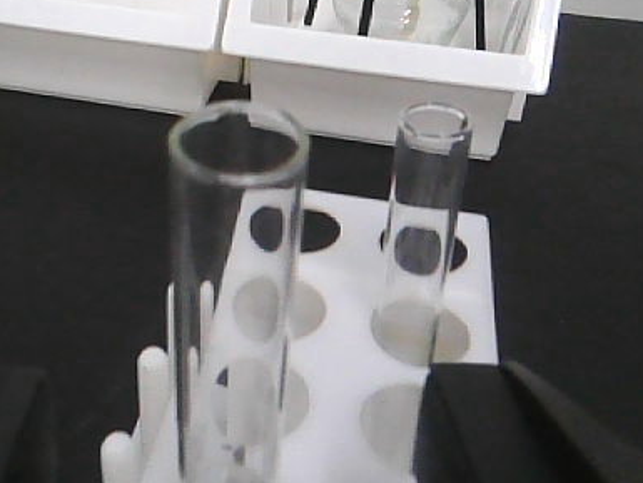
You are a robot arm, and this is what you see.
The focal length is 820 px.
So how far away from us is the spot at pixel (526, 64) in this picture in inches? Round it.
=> 15
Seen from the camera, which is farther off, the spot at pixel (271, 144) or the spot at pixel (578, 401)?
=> spot at pixel (578, 401)
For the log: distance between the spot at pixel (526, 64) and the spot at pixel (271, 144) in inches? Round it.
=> 12
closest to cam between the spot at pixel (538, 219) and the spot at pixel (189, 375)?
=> spot at pixel (189, 375)
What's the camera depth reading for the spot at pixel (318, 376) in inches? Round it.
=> 7
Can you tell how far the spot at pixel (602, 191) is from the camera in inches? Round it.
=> 17
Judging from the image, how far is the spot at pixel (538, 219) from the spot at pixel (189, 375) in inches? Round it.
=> 12
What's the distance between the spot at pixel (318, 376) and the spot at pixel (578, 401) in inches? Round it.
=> 6
